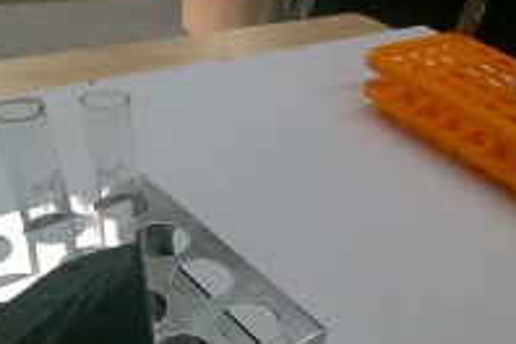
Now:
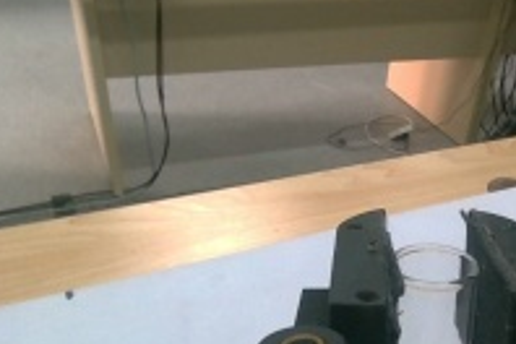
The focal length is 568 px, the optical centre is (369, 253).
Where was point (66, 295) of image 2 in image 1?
out of view
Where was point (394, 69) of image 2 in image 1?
[187, 8]
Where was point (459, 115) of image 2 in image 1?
hidden
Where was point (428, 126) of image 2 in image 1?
hidden
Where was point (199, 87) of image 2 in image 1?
out of view
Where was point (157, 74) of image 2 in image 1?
out of view
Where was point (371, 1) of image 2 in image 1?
out of view
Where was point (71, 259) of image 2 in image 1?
out of view
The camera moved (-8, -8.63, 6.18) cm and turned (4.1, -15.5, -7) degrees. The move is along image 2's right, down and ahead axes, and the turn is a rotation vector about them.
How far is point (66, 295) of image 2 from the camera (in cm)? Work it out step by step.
Same point in image 1: out of view, so can't triangulate
Depth ≈ 30.2 cm
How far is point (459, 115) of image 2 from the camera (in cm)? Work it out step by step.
Same point in image 1: hidden, so can't triangulate
Depth ≈ 192.4 cm
